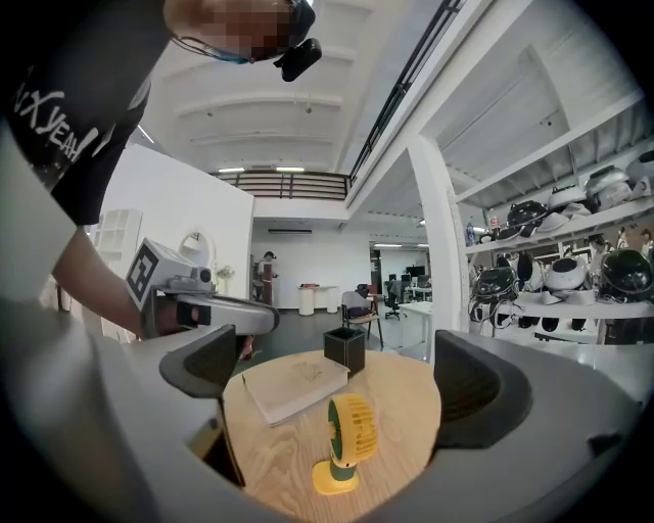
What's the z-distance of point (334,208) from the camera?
Looks like 3.67 m.

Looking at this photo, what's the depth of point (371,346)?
Estimated at 2.06 m.

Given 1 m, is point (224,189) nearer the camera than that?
no

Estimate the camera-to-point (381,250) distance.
Looks like 5.74 m.

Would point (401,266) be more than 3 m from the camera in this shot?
yes

